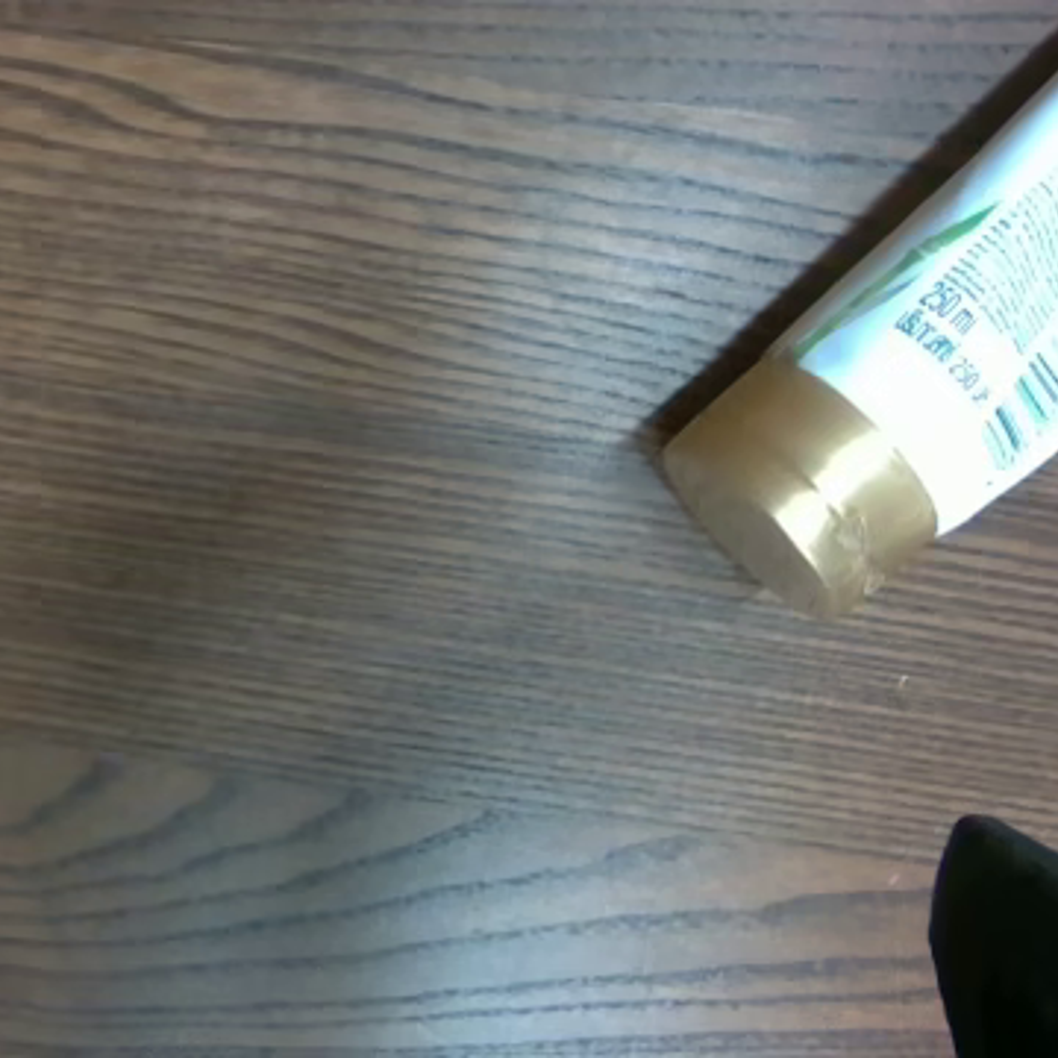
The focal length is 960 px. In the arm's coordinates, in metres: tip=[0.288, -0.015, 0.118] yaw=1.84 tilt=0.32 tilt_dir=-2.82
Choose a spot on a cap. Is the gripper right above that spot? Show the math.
Cap: at (800, 486)
Going straight down, the gripper lands at: (429, 601)
Gap right in the picture ~ 0.067 m
Gap up in the picture ~ 0.032 m
Picture right, in the arm's axes = (cos(yaw), sin(yaw)) = (cos(1.84), sin(1.84)) = (-0.266, 0.964)
Picture up, in the arm's axes = (-sin(yaw), cos(yaw)) = (-0.964, -0.266)
Move = gap right * picture right + gap up * picture up = 0.067 * (-0.266, 0.964) + 0.032 * (-0.964, -0.266) = (-0.049, 0.056) m
Goal = tip + move = (0.288, -0.015) + (-0.049, 0.056) = (0.239, 0.041) m
Length of the move = sqrt((-0.049)**2 + 0.056**2) = 0.074 m
Lined up (within 0.02 m)? 0.074 >= 0.02, so no
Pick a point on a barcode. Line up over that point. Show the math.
Barcode: at (1053, 377)
Going straight down, the gripper lands at: (429, 601)
Gap right in the picture ~ 0.114 m
Gap up in the picture ~ 0.052 m
Picture right, in the arm's axes = (cos(yaw), sin(yaw)) = (cos(1.84), sin(1.84)) = (-0.266, 0.964)
Picture up, in the arm's axes = (-sin(yaw), cos(yaw)) = (-0.964, -0.266)
Move = gap right * picture right + gap up * picture up = 0.114 * (-0.266, 0.964) + 0.052 * (-0.964, -0.266) = (-0.080, 0.096) m
Goal = tip + move = (0.288, -0.015) + (-0.080, 0.096) = (0.208, 0.081) m
Length of the move = sqrt((-0.080)**2 + 0.096**2) = 0.125 m
Already lined up (within 0.02 m)? 0.125 >= 0.02, so no
